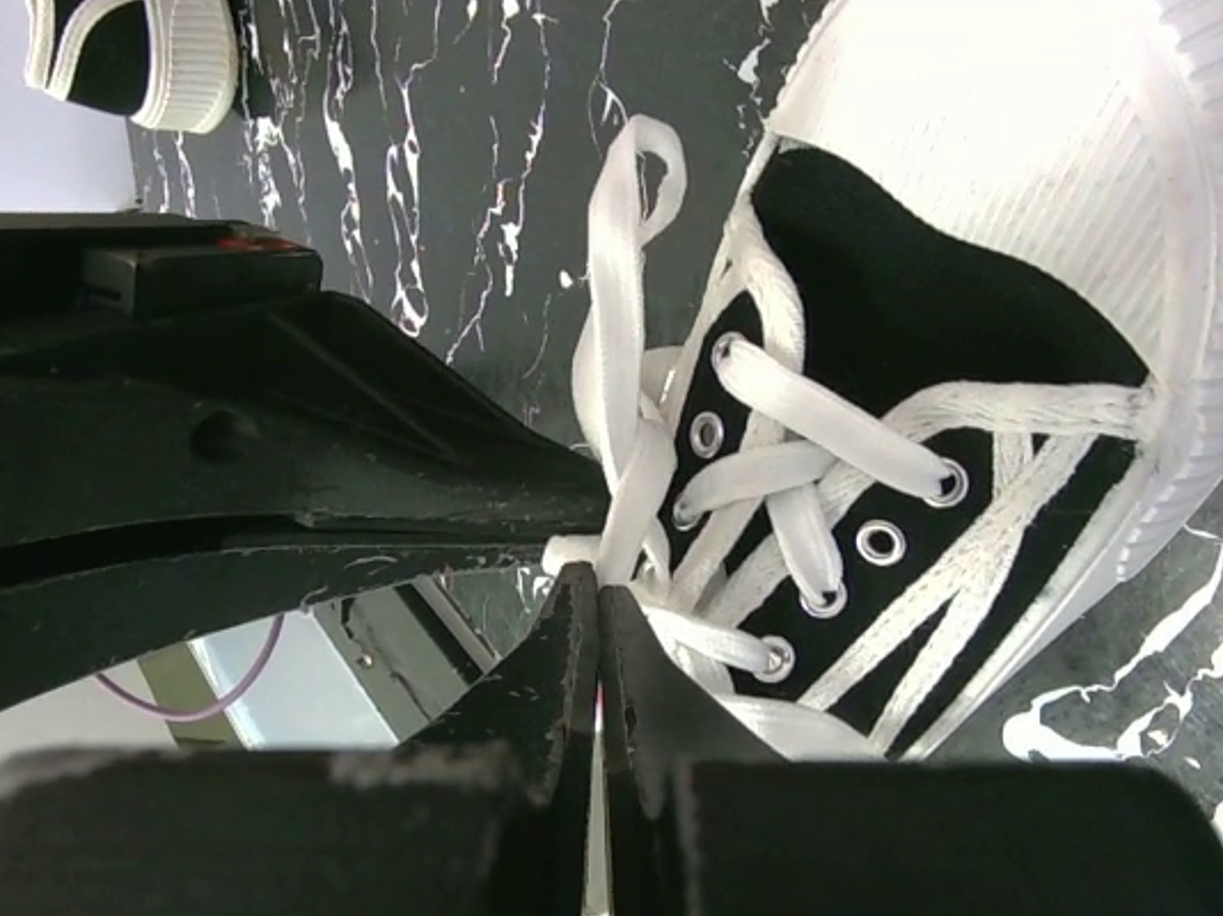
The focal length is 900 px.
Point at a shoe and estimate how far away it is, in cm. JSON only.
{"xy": [1015, 301], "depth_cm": 14.0}
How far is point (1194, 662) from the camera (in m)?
0.173
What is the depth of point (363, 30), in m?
0.337
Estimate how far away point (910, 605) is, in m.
0.160
